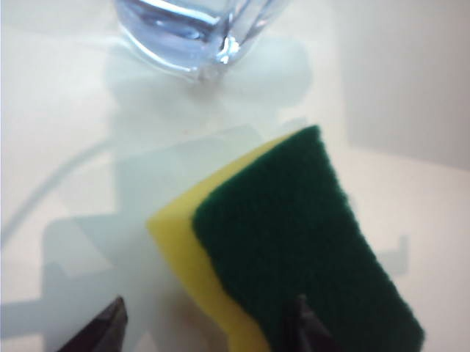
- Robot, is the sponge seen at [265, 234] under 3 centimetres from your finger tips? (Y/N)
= N.
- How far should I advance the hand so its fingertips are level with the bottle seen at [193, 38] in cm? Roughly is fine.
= 7
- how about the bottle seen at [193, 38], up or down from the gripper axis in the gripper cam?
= up
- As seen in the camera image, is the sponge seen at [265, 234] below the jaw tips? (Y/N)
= N.
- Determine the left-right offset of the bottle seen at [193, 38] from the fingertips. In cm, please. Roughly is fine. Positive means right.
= -1
